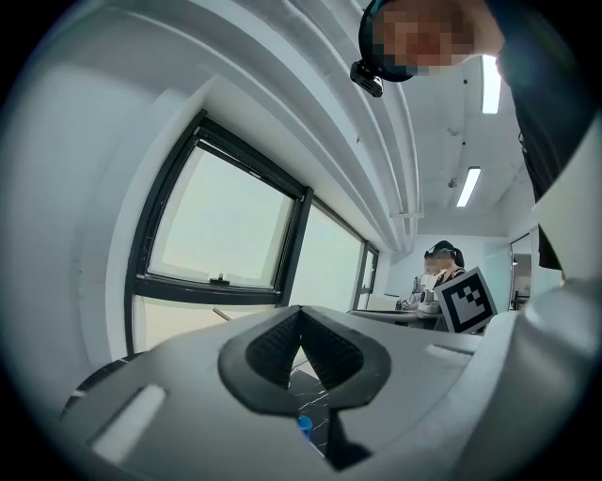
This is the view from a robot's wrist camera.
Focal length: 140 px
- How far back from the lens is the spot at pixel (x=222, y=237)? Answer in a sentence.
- The distance between the lens and the spot at pixel (x=222, y=237) is 76.2 cm.
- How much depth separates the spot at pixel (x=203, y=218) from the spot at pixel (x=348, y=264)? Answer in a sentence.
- Behind the spot at pixel (x=203, y=218), at a greater camera distance, sits the spot at pixel (x=348, y=264), by 132.5 cm.
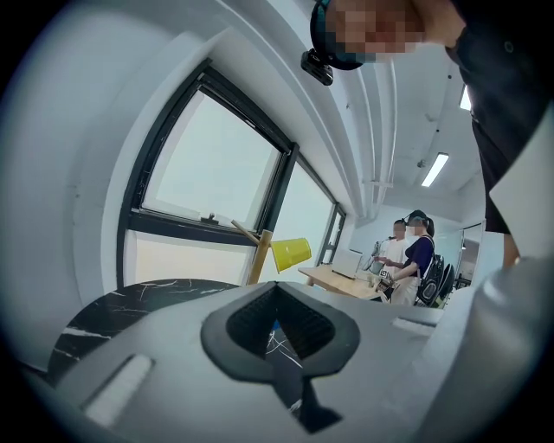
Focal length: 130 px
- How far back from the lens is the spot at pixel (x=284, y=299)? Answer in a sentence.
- The distance between the lens and the spot at pixel (x=284, y=299) is 8.8 cm.
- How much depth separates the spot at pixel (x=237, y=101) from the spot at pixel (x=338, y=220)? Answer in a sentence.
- Behind the spot at pixel (x=237, y=101), at a greater camera distance, sits the spot at pixel (x=338, y=220), by 236.8 cm.
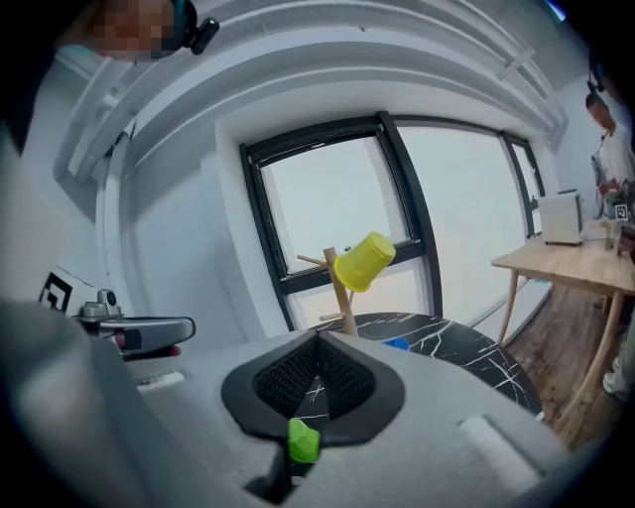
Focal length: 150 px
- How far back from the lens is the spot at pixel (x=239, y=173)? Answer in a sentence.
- The distance between the lens and the spot at pixel (x=239, y=173) is 69.9 cm.
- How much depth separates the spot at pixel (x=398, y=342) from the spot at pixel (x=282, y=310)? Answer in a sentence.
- Behind the spot at pixel (x=398, y=342), at a greater camera distance, sits the spot at pixel (x=282, y=310), by 58.2 cm.
